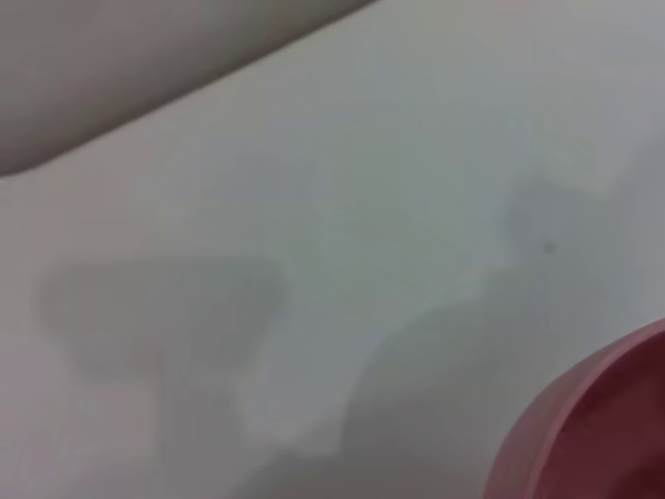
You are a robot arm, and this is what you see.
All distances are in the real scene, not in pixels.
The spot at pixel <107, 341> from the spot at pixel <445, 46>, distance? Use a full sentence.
Measured in 3D, the distance from the spot at pixel <107, 341> to the spot at pixel <445, 46> is 0.251 metres.
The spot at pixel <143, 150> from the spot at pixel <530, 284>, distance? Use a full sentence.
Measured in 3D, the distance from the spot at pixel <143, 150> to the spot at pixel <530, 284> is 0.215 metres.
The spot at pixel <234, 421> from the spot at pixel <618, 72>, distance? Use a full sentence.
Measured in 3D, the distance from the spot at pixel <234, 421> to the spot at pixel <618, 72> is 0.297 metres.
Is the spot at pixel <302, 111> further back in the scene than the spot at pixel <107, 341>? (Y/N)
Y
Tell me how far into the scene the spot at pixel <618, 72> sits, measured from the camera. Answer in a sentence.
The distance from the camera to the spot at pixel <618, 72> comes out to 0.379 metres.
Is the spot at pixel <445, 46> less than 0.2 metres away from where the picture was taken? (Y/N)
N
